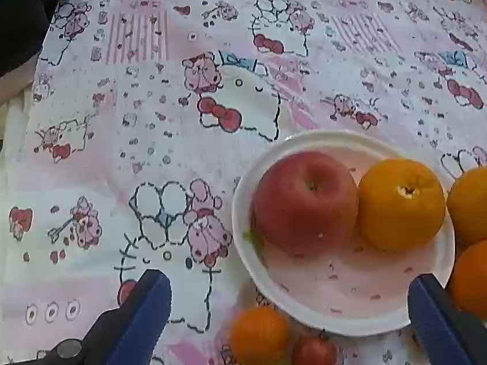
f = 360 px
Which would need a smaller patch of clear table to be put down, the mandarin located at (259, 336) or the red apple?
The mandarin.
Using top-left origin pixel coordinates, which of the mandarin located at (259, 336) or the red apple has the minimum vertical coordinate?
The red apple.
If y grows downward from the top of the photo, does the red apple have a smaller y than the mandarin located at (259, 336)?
Yes.
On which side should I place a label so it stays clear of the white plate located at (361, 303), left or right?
Left.
